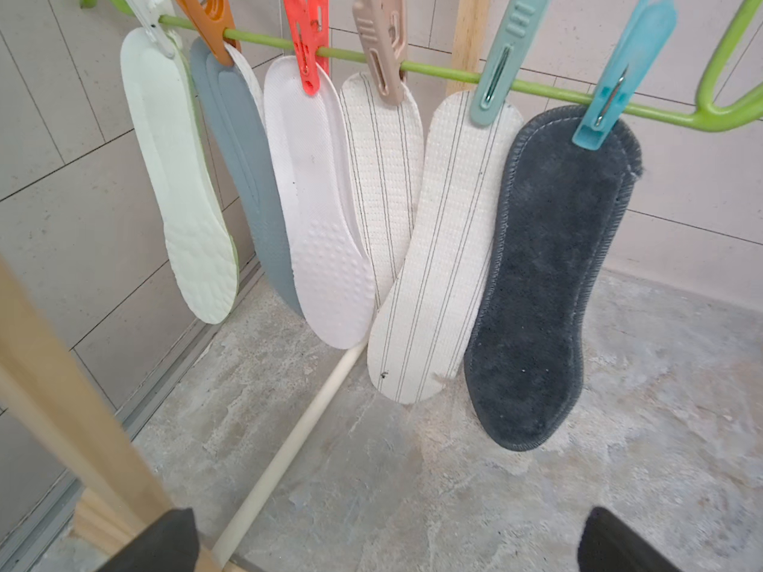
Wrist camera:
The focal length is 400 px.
Lining up with the beige pin — what's the left/right and up/down move for the gripper? Use a full sentence. The end effector points straight at the beige pin after shifting 2 millimeters left and 105 millimeters up.
How much more forward travel do the fingers need to be level with the beige pin? Use a full sentence. The along-axis distance from the fingertips to the beige pin works out to 140 millimeters.
